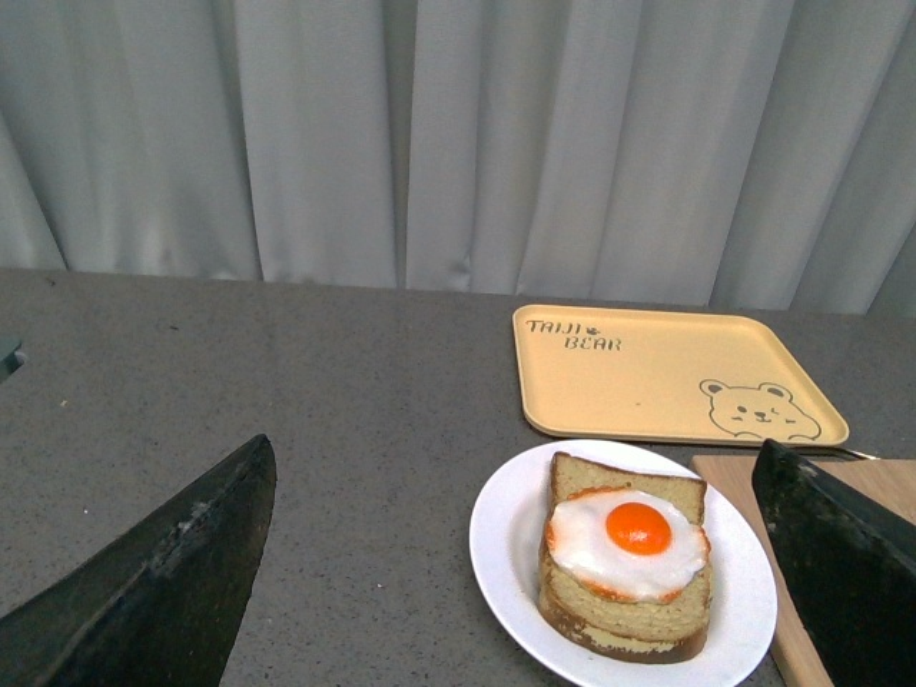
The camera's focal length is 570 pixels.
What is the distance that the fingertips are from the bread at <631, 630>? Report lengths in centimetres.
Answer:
28.1 centimetres in a straight line.
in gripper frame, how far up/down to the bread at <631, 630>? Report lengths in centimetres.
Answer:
You'd move 23.6 centimetres down.
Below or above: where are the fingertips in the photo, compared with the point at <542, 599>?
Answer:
In the photo, the fingertips are above the point at <542, 599>.
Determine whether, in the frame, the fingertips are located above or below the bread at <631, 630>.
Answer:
In the frame, the fingertips are above the bread at <631, 630>.
